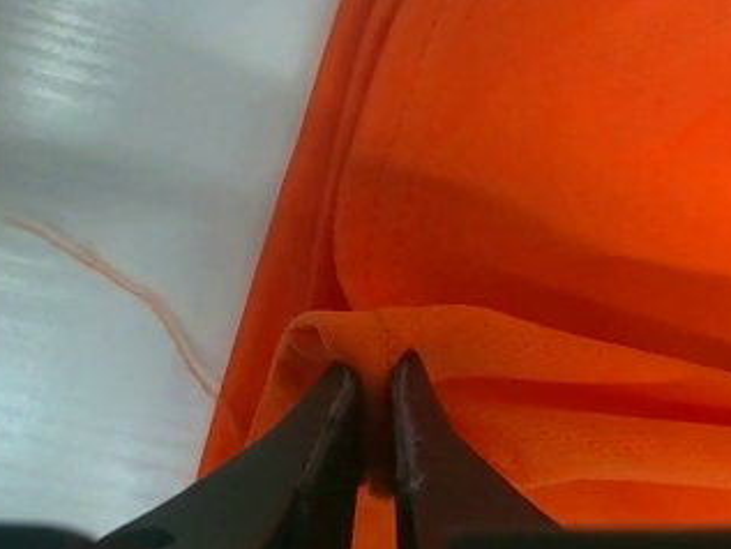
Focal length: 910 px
From the camera, how far is the spot at x=377, y=141? A rough figure will do. Reply in plain English.
Somewhere near 165 mm.
What is the direct line distance between the spot at x=377, y=141 and the spot at x=584, y=8? A rough figure will do. Reply in plain English.
~46 mm
What is the distance between the spot at x=529, y=224 and the spot at x=12, y=266, measured point to point? A rough figure will do. Reply in plain English.
98 mm or so.
Give the 3D distance separating the spot at x=520, y=409 and the spot at x=58, y=437. A rough figure will do. Reply in plain English.
Looks like 91 mm.
Find the depth of the spot at x=58, y=437. A rough figure will do. Reply in plain English.
Somewhere near 182 mm.
